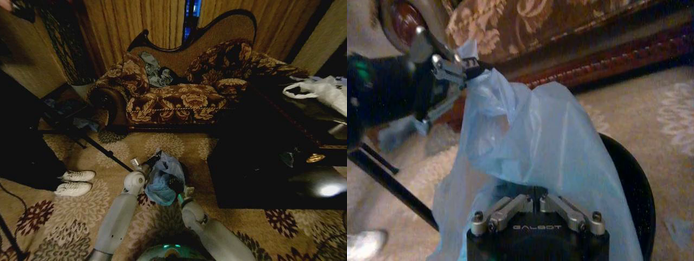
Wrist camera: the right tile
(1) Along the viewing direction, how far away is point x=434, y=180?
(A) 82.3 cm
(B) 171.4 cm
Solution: A
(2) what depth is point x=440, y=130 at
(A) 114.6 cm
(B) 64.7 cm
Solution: A
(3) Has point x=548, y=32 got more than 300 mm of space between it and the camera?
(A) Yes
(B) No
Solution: A
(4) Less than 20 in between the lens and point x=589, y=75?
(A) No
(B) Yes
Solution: A
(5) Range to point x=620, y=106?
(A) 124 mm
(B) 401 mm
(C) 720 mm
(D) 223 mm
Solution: C
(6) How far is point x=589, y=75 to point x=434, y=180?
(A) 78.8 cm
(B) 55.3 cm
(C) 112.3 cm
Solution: A
